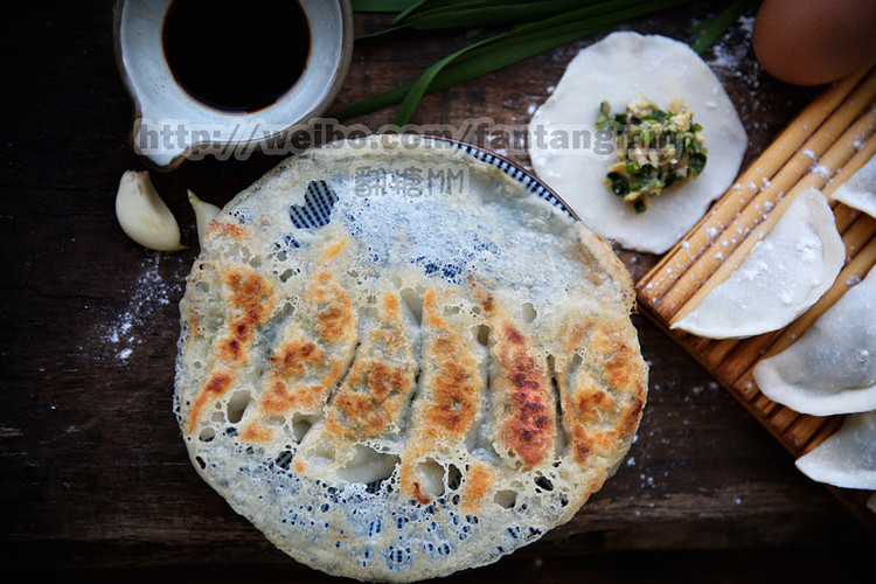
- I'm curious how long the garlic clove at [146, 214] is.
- Best guess, 0.035 meters.
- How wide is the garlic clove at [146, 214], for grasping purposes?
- Somewhere near 0.020 meters.
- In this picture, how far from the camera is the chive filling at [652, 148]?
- Roughly 0.338 meters.
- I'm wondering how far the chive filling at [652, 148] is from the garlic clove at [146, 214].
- About 0.205 meters apart.
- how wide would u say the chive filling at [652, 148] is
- It measures about 0.046 meters.
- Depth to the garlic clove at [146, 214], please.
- About 0.334 meters.
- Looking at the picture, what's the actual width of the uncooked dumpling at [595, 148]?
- About 0.091 meters across.
